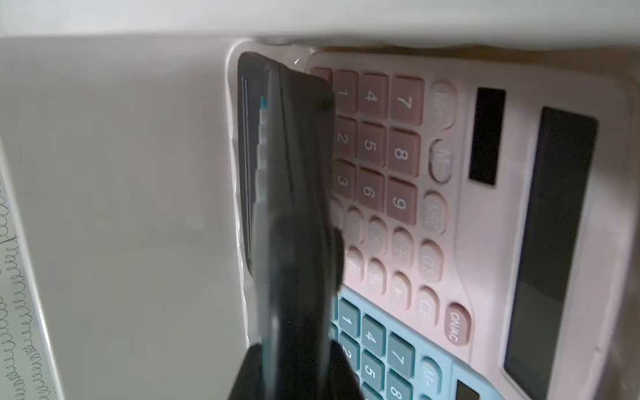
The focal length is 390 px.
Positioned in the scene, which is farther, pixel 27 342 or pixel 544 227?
pixel 27 342

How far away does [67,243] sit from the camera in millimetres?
173

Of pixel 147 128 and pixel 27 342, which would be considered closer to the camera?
pixel 147 128

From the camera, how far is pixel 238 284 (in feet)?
0.849

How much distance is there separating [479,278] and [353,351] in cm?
9.7

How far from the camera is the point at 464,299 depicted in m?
0.172

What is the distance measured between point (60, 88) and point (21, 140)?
0.024m

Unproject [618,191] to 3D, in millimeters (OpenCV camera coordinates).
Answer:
(83, -3, 116)

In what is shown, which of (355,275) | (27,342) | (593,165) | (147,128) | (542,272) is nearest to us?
(593,165)

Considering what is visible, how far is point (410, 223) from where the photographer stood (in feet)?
0.589

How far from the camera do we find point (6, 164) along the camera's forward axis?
0.147 meters

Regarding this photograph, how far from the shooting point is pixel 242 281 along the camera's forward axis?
10.23 inches

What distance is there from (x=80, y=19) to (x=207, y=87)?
0.465ft

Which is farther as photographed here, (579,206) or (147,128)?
(147,128)

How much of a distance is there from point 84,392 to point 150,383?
0.116 ft

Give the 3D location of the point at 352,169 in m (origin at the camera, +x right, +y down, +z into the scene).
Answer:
(0.015, -0.015, 0.191)

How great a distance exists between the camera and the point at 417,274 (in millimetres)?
186

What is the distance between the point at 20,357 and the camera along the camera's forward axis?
610mm

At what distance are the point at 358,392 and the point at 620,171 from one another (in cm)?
9.2

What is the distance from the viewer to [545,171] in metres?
0.130

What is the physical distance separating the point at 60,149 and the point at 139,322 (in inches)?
3.84

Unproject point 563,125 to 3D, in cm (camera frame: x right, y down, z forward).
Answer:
(7.2, -2.2, 12.0)

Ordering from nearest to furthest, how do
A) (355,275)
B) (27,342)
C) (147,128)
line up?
(147,128) < (355,275) < (27,342)
